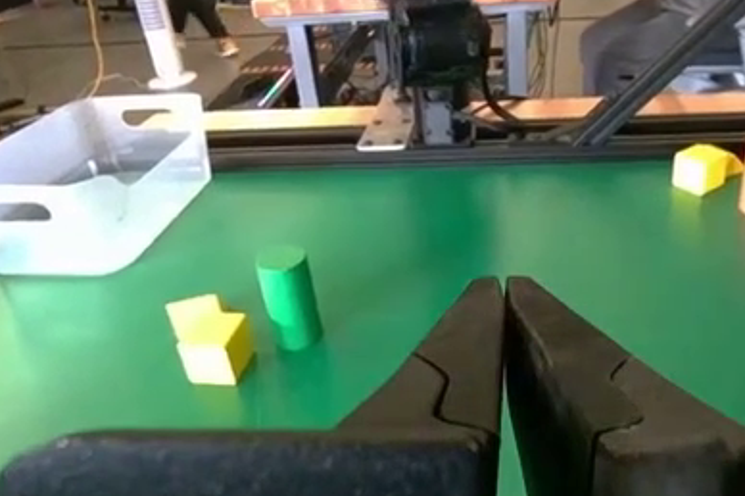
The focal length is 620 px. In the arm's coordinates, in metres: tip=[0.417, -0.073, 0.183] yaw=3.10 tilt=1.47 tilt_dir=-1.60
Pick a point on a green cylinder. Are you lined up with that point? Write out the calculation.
Green cylinder: pixel (285, 279)
Spot straight below the gripper: below the picture
Offset right in the picture ≈ -0.116 m
Offset up in the picture ≈ 0.212 m
Picture right, in the arm's axes = (cos(yaw), sin(yaw)) = (cos(3.10), sin(3.10)) = (-0.999, 0.042)
Picture up, in the arm's axes = (-sin(yaw), cos(yaw)) = (-0.042, -0.999)
Move = offset right × picture right + offset up × picture up = -0.116 × (-0.999, 0.042) + 0.212 × (-0.042, -0.999) = (0.107, -0.217) m
New position = tip + move = (0.417, -0.073) + (0.107, -0.217) = (0.524, -0.290) m
Length of the move = √(0.107² + (-0.217)²) = 0.242 m
Lined up (within 0.02 m)? 0.242 ≥ 0.02, so no
